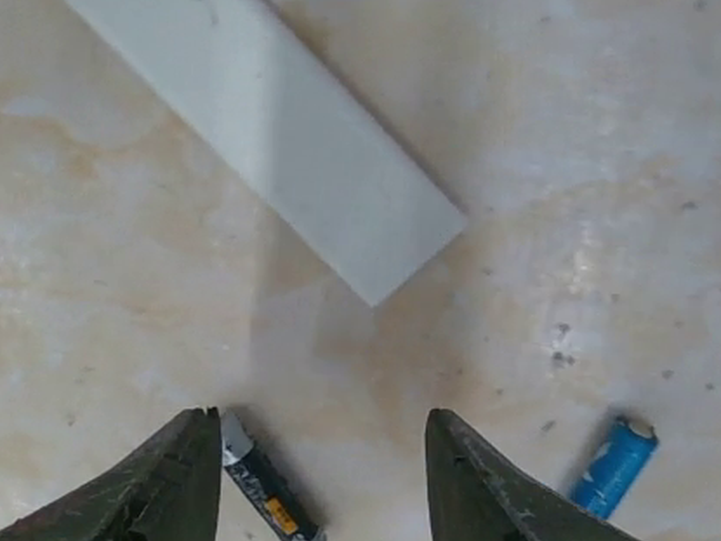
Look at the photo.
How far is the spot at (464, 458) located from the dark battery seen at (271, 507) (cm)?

8.4 cm

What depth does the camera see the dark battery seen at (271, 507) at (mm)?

180 mm

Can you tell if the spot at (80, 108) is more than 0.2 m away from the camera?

no

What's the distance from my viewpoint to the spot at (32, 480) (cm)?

19.5 cm

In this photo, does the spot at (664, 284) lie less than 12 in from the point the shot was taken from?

yes

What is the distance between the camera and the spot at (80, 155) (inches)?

6.5 in

